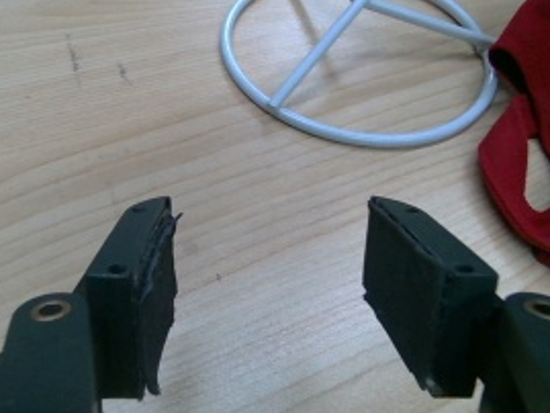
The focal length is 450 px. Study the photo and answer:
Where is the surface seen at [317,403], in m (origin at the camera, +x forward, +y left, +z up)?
(0.135, -0.012, -0.059)

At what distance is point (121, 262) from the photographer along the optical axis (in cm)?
7.2

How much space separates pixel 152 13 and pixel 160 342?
8.00 inches

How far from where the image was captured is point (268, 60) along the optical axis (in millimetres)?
221

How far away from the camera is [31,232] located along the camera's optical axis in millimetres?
155

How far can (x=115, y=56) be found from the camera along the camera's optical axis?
0.696 feet

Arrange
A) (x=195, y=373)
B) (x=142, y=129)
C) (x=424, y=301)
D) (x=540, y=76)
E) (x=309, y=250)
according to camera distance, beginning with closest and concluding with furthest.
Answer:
(x=424, y=301)
(x=195, y=373)
(x=309, y=250)
(x=142, y=129)
(x=540, y=76)

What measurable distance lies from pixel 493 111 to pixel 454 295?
0.169 metres

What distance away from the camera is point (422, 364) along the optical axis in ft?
0.270

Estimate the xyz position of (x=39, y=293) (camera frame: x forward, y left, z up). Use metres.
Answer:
(0.143, 0.080, -0.030)

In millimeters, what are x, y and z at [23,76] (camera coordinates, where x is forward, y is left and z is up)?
(198, 120, 62)

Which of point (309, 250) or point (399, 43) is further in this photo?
point (399, 43)

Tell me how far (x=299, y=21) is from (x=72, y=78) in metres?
0.122

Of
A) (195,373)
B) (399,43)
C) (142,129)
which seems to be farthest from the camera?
(399,43)

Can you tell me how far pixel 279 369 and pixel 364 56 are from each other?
161 mm

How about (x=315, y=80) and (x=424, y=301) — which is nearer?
(x=424, y=301)

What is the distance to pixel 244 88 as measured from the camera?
7.97 inches

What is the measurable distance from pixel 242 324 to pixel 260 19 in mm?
167

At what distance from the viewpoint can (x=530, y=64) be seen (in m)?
0.217

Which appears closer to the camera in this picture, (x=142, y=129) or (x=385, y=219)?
(x=385, y=219)

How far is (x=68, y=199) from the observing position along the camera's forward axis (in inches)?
6.46

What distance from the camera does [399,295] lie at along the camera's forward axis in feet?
0.296

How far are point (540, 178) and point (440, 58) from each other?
7.9 cm
